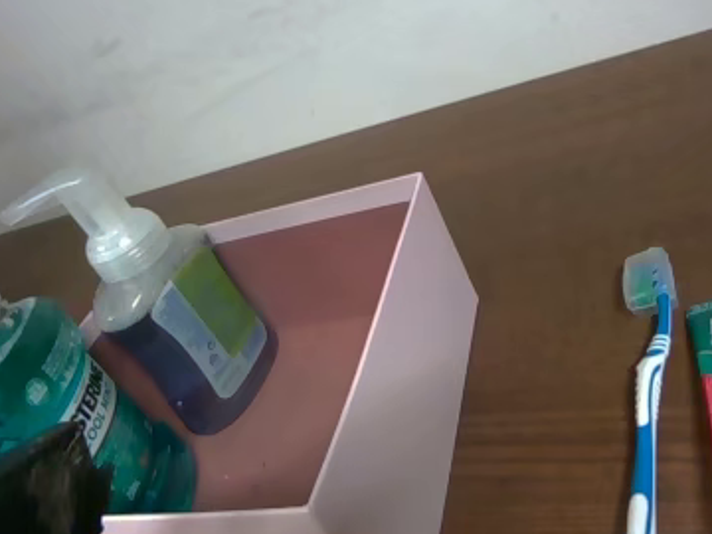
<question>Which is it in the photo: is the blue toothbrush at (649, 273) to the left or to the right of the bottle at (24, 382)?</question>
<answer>right</answer>
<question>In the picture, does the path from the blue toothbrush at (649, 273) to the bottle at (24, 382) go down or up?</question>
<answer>down</answer>
